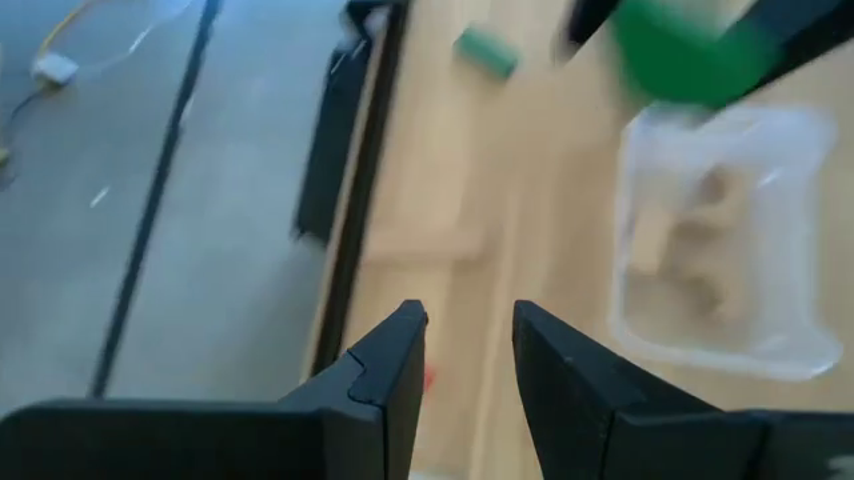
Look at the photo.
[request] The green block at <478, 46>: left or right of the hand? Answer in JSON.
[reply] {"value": "right"}
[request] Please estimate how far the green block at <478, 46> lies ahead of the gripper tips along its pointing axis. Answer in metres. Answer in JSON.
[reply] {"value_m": 0.431}
